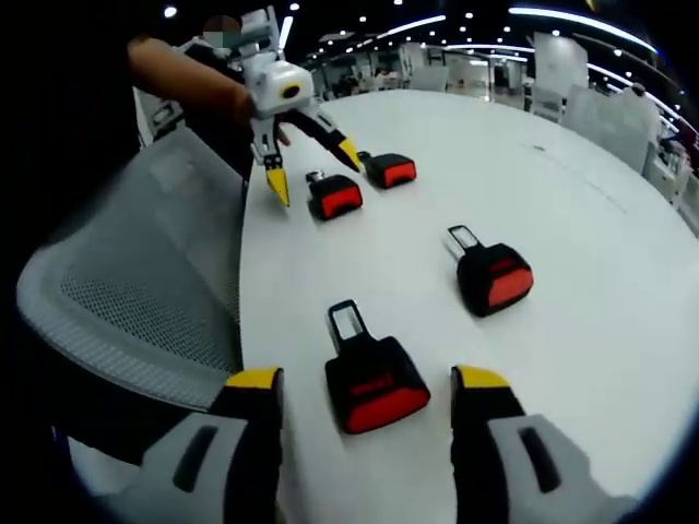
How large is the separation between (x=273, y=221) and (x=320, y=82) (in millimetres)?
6371

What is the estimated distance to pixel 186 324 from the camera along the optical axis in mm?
149

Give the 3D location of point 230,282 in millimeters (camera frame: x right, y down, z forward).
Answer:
(-151, 17, 246)

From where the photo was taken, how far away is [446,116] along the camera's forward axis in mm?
568

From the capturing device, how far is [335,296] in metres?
0.183

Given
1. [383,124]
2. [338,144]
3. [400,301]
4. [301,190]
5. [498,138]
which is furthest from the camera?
[383,124]

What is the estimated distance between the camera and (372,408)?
3.84 inches

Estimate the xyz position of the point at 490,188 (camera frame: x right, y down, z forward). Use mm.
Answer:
(176, -105, 255)

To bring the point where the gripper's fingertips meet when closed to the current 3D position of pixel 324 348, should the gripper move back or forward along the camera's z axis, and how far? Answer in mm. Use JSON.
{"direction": "forward", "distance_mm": 28}

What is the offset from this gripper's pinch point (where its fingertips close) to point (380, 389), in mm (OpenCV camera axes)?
(7, -2, -24)

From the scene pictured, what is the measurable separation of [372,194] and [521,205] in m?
0.190

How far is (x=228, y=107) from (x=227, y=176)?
0.500ft

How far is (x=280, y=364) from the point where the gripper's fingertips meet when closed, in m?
0.066

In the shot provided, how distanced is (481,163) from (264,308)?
368 mm

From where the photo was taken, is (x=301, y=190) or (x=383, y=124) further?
(x=383, y=124)

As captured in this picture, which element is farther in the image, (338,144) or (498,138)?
(498,138)

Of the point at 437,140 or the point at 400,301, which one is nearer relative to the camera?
the point at 400,301

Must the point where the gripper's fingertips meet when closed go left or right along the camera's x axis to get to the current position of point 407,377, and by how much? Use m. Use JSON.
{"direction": "right", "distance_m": 0.021}

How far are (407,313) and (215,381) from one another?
0.494 feet

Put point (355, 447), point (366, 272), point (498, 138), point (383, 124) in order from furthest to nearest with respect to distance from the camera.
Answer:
point (383, 124)
point (498, 138)
point (366, 272)
point (355, 447)

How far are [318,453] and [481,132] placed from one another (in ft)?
2.090

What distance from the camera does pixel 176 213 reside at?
210mm

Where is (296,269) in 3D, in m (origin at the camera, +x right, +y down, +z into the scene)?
(-0.057, 0.001, 0.212)

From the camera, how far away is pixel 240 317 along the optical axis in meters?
0.186

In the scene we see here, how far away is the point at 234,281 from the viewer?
25.4cm

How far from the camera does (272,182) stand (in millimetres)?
254

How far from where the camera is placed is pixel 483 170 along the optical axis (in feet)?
0.949
